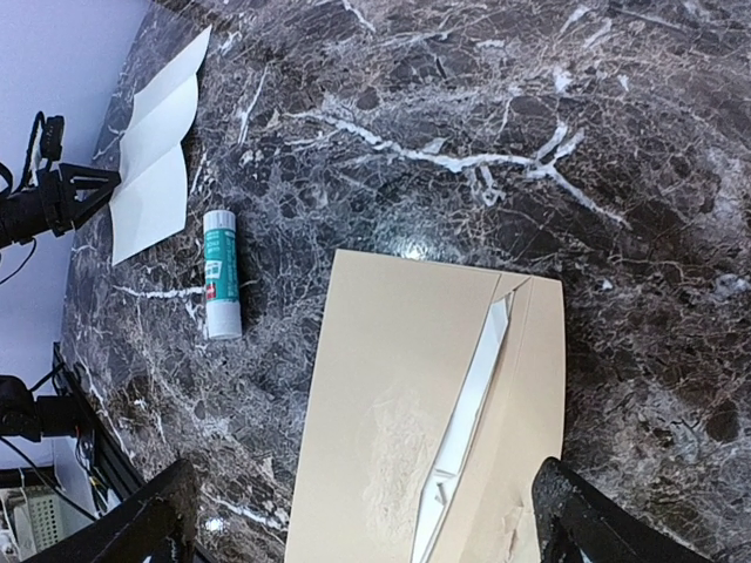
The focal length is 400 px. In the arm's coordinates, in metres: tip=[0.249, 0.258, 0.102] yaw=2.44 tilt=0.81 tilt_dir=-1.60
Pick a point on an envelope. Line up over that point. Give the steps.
Envelope: pixel (434, 422)
Where the gripper would land: (476, 424)
Offset right in the picture ≈ -0.021 m
Offset up in the picture ≈ 0.000 m
Picture right, in the arm's axes = (cos(yaw), sin(yaw)) = (cos(2.44), sin(2.44)) = (-0.764, 0.645)
Picture up, in the arm's axes = (-sin(yaw), cos(yaw)) = (-0.645, -0.764)
Move = offset right × picture right + offset up × picture up = -0.021 × (-0.764, 0.645) + 0.000 × (-0.645, -0.764) = (0.016, -0.014) m
Target = tip + move = (0.249, 0.258) + (0.016, -0.014) = (0.265, 0.244) m
Length of the move = √(0.016² + (-0.014)²) = 0.021 m
Lined up already (within 0.02 m)? 0.021 ≥ 0.02, so no
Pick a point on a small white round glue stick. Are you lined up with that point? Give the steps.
Small white round glue stick: pixel (220, 251)
Where the gripper would land: (476, 424)
Offset right in the picture ≈ -0.167 m
Offset up in the picture ≈ 0.098 m
Picture right, in the arm's axes = (cos(yaw), sin(yaw)) = (cos(2.44), sin(2.44)) = (-0.764, 0.645)
Picture up, in the arm's axes = (-sin(yaw), cos(yaw)) = (-0.645, -0.764)
Move = offset right × picture right + offset up × picture up = -0.167 × (-0.764, 0.645) + 0.098 × (-0.645, -0.764) = (0.064, -0.183) m
Target = tip + move = (0.249, 0.258) + (0.064, -0.183) = (0.313, 0.075) m
Length of the move = √(0.064² + (-0.183)²) = 0.194 m
Lined up (within 0.02 m)? 0.194 ≥ 0.02, so no
